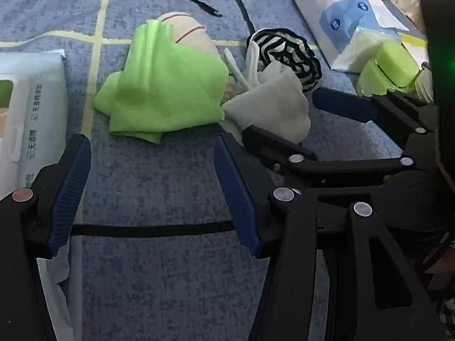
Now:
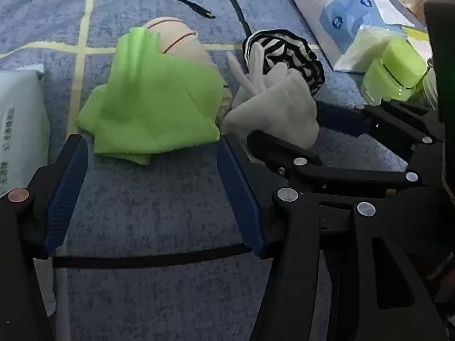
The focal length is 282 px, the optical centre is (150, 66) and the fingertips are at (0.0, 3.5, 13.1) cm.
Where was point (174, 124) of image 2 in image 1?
[184, 105]
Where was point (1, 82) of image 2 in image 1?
[28, 61]
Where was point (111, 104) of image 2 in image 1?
[126, 88]
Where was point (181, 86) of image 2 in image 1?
[191, 72]
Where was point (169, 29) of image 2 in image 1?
[181, 22]
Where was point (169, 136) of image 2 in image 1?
[180, 116]
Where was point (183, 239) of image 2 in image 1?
[190, 212]
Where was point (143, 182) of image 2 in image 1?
[153, 159]
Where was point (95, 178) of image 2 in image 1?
[109, 154]
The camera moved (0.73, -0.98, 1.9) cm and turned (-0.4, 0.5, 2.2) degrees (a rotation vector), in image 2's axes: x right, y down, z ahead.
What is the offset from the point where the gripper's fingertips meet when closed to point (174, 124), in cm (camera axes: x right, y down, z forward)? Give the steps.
Match in image 1: (184, 105)
Lens distortion: small
Without the rotation = (184, 105) rotated by (0.4, -0.5, -2.2) degrees = (183, 102)
Shift in y = 102 − 124 = -22 px
Pixels from centre = 102 − 66 = 36 px
Depth = (focal length × move down − pixels from centre × move ahead) ÷ shift = (282 × (-0.98) − 36 × 1.9) ÷ (-22) = (-276.36 − 68.4) ÷ (-22) = -344.76 ÷ (-22) = 15.7 cm
Right of the camera = (x − centre x) × depth ÷ focal length = (174 − 150) × 15.7 ÷ 282 = 1.3 cm
Down from the camera = (y − centre y) × depth ÷ focal length = (124 − 66) × 15.7 ÷ 282 = 3.2 cm
Offset = (right, down, depth) − fingertips = (1.3, 3.2, 15.7) − (0.0, 3.5, 13.1) = (1.3, -0.3, 2.6) cm
Between the fingers? no
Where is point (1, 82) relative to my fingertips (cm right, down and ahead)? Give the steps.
Match in image 1: (28, 61)
Lens distortion: too large to triangulate
Depth by eye ≈ 14.2 cm
Right of the camera ≈ -8.3 cm
Down from the camera ≈ 0.9 cm
Offset = (right, down, depth) − fingertips = (-8.3, 0.9, 14.2) − (0.0, 3.5, 13.1) = (-8.3, -2.6, 1.1) cm
Between the fingers? no
